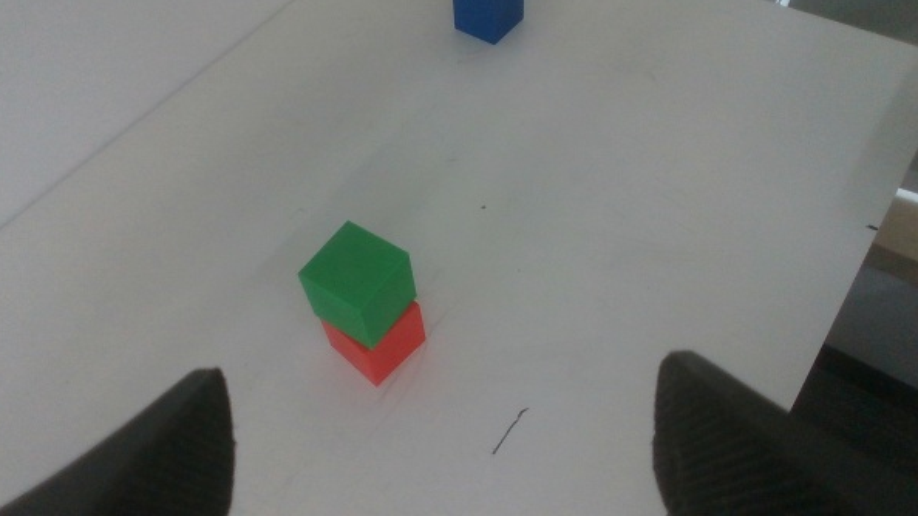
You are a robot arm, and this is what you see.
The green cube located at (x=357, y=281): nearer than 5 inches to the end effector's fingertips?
No

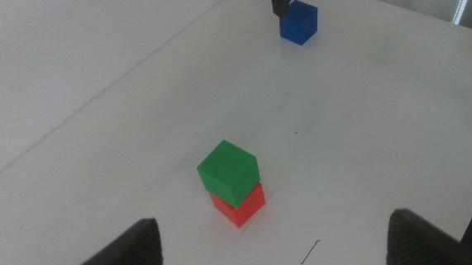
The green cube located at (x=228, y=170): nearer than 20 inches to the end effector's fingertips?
Yes

